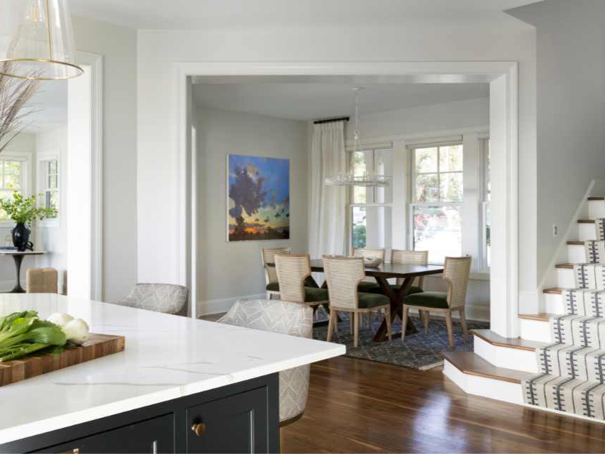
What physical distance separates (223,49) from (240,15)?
40 cm

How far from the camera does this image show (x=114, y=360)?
5.47 feet

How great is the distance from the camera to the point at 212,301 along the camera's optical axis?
8245mm

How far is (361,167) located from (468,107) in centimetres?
185

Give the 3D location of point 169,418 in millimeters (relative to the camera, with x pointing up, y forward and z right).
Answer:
(-464, 1471, -322)

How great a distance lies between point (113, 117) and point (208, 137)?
3.77m

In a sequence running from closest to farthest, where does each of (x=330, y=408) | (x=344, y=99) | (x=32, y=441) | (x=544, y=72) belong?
1. (x=32, y=441)
2. (x=330, y=408)
3. (x=544, y=72)
4. (x=344, y=99)

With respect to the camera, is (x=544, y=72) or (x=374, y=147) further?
(x=374, y=147)

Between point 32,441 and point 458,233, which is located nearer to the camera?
point 32,441

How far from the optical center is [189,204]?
4.71 meters

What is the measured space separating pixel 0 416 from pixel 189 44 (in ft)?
12.8

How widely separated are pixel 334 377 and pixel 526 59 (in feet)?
9.59

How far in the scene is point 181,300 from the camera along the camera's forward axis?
128 inches

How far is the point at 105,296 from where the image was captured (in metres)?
4.45

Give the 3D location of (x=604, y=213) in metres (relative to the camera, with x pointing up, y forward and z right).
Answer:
(0.12, 5.32, 2.60)

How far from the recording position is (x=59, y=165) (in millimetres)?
9996

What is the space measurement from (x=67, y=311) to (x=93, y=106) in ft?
7.24

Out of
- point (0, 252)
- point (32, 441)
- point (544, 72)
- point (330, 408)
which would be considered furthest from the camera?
point (0, 252)

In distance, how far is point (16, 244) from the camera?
9.57 metres

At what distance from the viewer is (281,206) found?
9.14 m

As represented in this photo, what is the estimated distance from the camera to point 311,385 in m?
4.69

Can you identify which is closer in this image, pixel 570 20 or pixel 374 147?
pixel 570 20

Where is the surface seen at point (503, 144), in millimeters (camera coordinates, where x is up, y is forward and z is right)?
(647, 4810, 1570)
